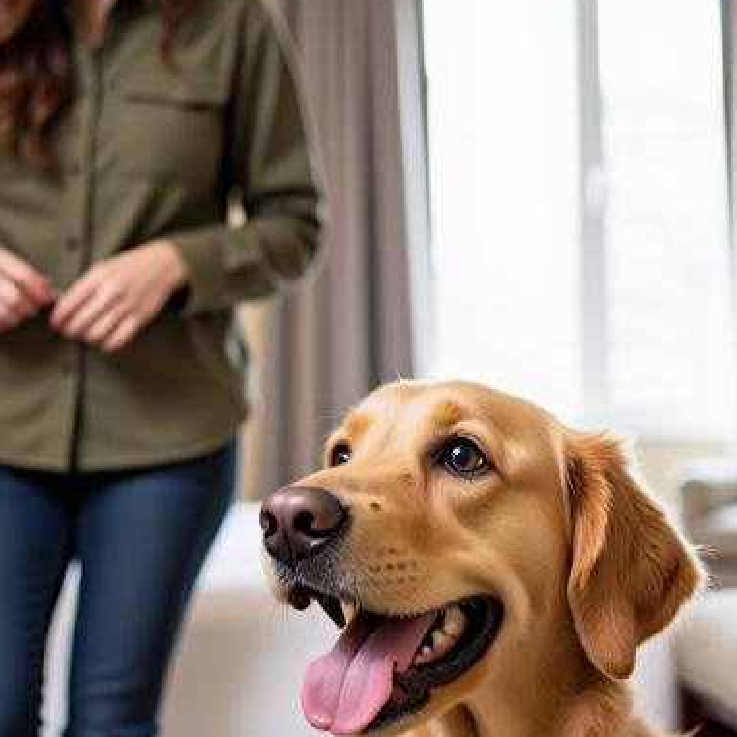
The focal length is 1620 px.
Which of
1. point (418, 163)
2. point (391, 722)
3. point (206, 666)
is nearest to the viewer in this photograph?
point (391, 722)

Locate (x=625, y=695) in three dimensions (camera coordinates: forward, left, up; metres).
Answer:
(1.36, -0.22, -0.28)

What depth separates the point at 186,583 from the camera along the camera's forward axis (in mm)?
1977

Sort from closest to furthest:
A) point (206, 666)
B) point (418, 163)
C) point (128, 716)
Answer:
point (128, 716) → point (206, 666) → point (418, 163)

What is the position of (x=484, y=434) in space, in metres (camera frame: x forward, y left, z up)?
(1.32, -0.09, -0.05)

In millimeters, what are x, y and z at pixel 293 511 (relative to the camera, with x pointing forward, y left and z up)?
(1215, 57, -108)

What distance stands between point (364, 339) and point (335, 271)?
264 millimetres

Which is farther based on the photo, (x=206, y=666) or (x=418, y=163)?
(x=418, y=163)

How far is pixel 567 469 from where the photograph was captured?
1364 mm

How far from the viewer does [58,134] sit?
2.09m

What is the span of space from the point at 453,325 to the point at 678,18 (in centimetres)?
142

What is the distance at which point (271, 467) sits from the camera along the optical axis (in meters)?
5.83

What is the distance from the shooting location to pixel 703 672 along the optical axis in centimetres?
229

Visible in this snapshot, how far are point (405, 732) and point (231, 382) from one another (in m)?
0.88

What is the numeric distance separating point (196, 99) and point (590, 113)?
4.33 metres

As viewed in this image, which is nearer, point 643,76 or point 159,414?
point 159,414

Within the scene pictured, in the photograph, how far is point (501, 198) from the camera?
20.6 ft

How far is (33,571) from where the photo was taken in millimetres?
1947

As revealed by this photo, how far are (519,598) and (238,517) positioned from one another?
242 centimetres

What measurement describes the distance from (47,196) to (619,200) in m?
4.42

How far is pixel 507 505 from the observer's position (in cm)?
132

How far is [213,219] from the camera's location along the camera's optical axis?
2.18m

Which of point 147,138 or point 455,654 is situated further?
point 147,138
